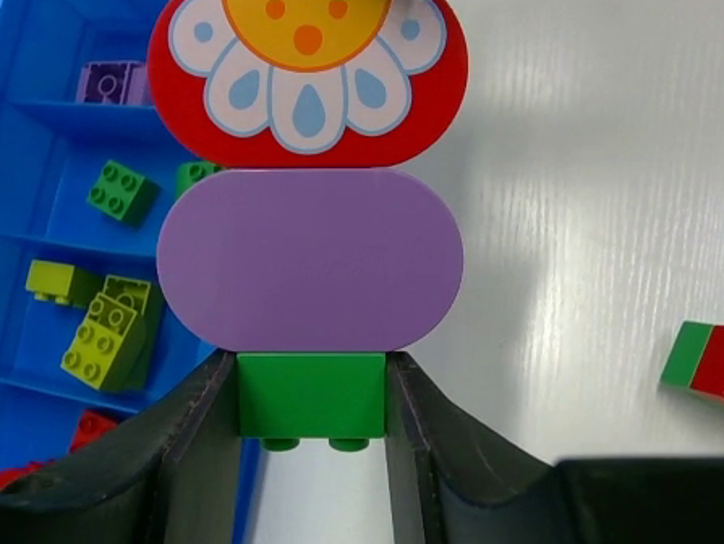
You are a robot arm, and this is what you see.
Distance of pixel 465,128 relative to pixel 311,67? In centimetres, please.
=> about 25.9 cm
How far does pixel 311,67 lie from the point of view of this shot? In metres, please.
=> about 0.124 m
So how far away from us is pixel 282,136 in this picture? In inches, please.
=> about 5.0 in
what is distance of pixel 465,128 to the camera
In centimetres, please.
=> about 37.0 cm
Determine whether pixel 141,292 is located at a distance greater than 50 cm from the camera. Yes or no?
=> no
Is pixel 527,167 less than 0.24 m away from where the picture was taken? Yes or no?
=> no
